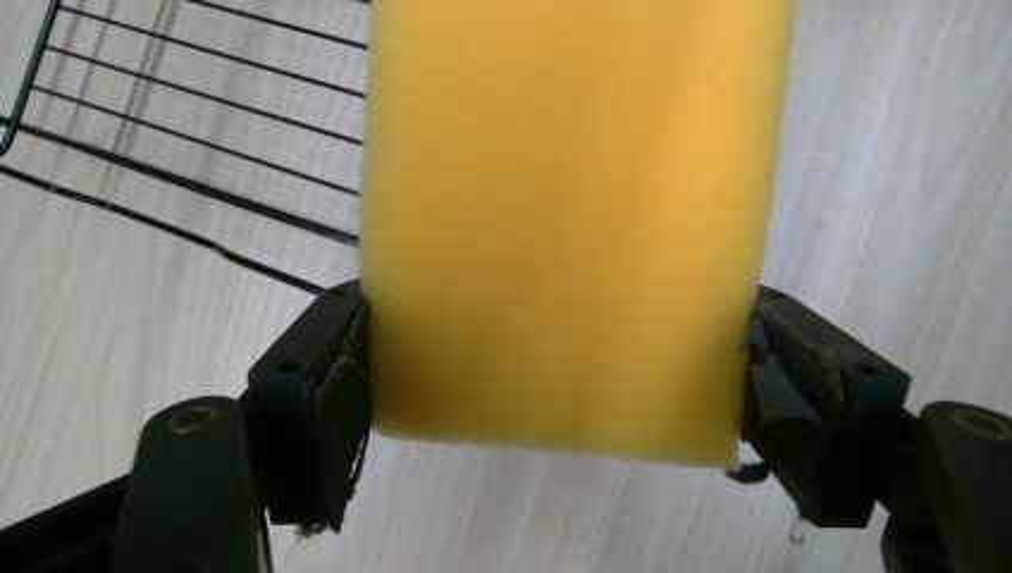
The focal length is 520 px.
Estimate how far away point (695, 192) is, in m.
0.083
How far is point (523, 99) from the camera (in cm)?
8.3
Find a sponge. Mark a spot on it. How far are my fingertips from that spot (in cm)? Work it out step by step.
Where the fingertips would meet: at (550, 321), depth ≈ 11.4 cm
Sponge: at (574, 120), depth ≈ 8.3 cm
Ahead = object depth - fingertip depth = 8.3 - 11.4 = -3.1 cm
Right of the fingertips ≈ 0.1 cm
Down from the fingertips ≈ -3.4 cm
Distance = √(ahead² + right² + down²) = √((-3.1)² + 0.1² + (-3.4)²) = 4.6 cm
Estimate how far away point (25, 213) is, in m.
0.256
